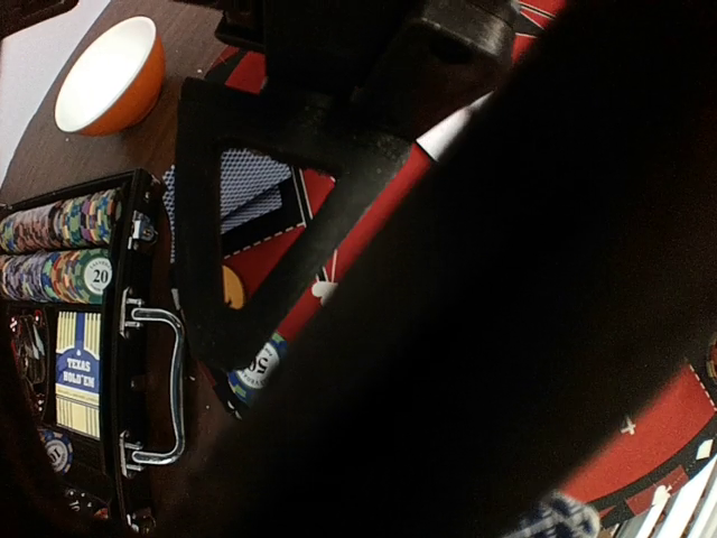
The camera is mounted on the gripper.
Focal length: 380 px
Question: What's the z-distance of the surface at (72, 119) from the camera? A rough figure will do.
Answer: That's 22cm.

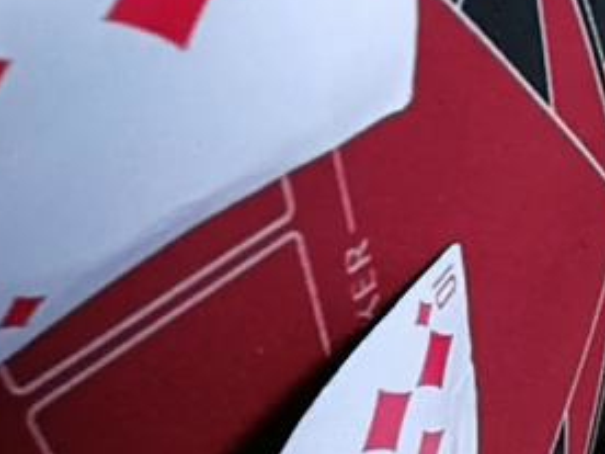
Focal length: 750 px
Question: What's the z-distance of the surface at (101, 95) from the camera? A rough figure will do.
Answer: That's 7cm.

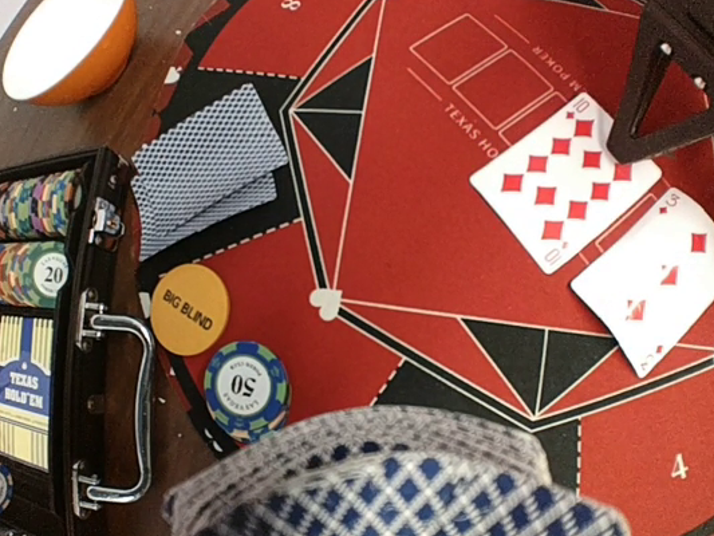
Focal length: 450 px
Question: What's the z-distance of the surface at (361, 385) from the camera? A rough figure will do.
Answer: That's 20cm.

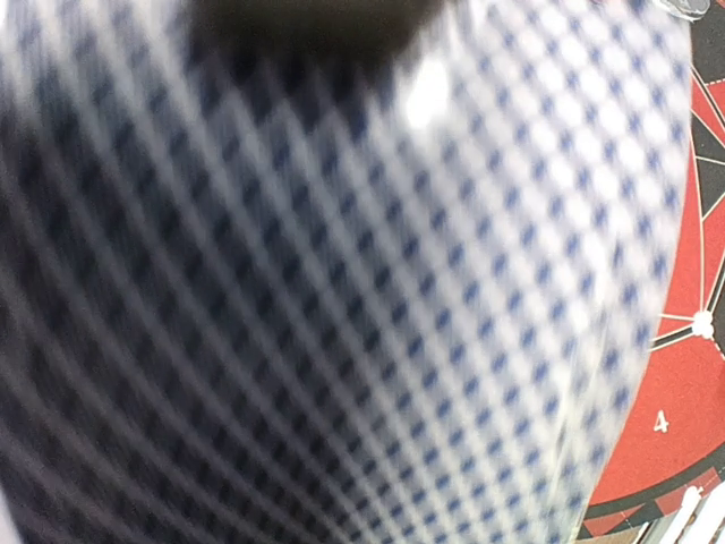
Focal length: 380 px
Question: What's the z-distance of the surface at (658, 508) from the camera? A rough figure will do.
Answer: That's 15cm.

